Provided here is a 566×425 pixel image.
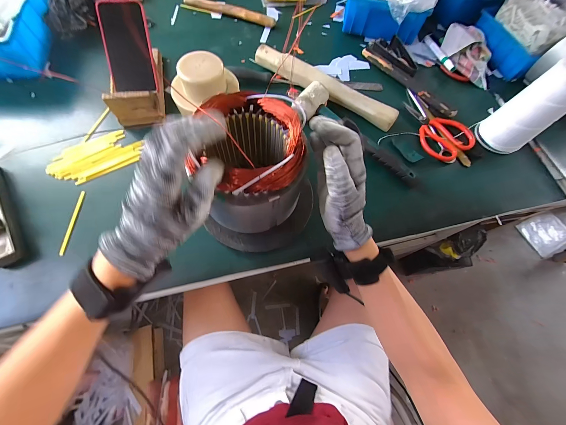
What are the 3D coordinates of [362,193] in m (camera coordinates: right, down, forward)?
(0.092, -0.022, 0.283)

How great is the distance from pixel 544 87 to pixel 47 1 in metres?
0.979

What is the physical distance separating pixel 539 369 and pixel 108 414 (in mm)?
1631

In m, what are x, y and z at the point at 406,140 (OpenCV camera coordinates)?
(0.254, -0.147, 0.502)

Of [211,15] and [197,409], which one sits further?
[211,15]

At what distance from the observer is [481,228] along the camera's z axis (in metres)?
0.831

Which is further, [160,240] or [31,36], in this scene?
[31,36]

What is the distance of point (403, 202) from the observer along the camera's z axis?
455 millimetres

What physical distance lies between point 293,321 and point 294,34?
0.992 metres

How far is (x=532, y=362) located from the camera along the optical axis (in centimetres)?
104.9

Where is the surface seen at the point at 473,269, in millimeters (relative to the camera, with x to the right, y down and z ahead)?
(861, 258, 1107)

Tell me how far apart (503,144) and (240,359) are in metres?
0.678

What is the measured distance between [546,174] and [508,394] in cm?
115.8

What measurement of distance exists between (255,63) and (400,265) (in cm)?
101.2

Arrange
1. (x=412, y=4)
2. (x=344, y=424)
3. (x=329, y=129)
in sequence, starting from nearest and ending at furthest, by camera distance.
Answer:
(x=329, y=129), (x=344, y=424), (x=412, y=4)

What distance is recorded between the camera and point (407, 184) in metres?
0.452

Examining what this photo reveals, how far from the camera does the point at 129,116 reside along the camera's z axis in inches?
17.70

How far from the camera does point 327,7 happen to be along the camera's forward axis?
0.650 m

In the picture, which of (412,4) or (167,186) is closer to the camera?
(167,186)

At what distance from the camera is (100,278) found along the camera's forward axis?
0.699 feet

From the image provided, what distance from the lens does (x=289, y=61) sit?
0.526 m

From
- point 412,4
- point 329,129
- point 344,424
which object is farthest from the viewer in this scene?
point 412,4

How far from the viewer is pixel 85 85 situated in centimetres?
54.0
